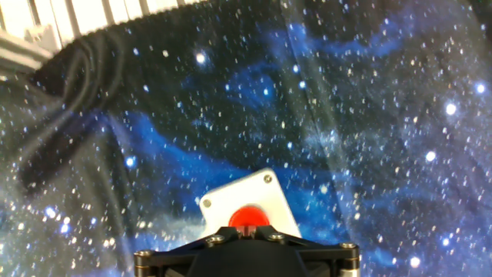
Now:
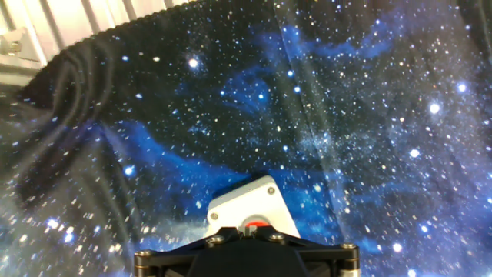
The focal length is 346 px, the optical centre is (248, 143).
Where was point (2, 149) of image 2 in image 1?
[12, 132]
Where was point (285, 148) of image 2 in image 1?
[289, 145]
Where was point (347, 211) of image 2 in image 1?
[357, 216]
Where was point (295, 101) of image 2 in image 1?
[300, 97]
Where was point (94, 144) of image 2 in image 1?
[99, 134]
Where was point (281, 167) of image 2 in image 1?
[285, 165]
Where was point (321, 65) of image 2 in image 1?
[328, 63]
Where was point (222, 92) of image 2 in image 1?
[227, 87]
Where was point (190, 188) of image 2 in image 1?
[189, 182]
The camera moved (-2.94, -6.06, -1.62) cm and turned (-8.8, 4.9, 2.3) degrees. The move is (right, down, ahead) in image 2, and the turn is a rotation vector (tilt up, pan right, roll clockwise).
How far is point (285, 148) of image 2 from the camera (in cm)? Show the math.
Match in image 1: (289, 145)
Lens distortion: small
Corrected for the turn = (289, 145) rotated by (8.8, -4.9, -2.3) degrees = (258, 91)
Shift in y = 91 - 148 = -57 px
Pixels from centre = 91 - 143 = -52 px
Depth = (focal length * move down - pixels from centre * move ahead) / shift = (346 * (-6.06) - (-52) * (-1.62)) / (-57) = (-2096.76 - 84.24) / (-57) = -2181 / (-57) = 38.3 cm
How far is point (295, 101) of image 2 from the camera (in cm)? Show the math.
Match in image 1: (300, 97)
Lens distortion: small
Corrected for the turn = (300, 97) rotated by (8.8, -4.9, -2.3) degrees = (268, 40)
Shift in y = 40 - 101 = -61 px
Pixels from centre = 40 - 143 = -103 px
Depth = (focal length * move down - pixels from centre * move ahead) / shift = (346 * (-6.06) - (-103) * (-1.62)) / (-61) = (-2096.76 - 166.86) / (-61) = -2263.62 / (-61) = 37.1 cm
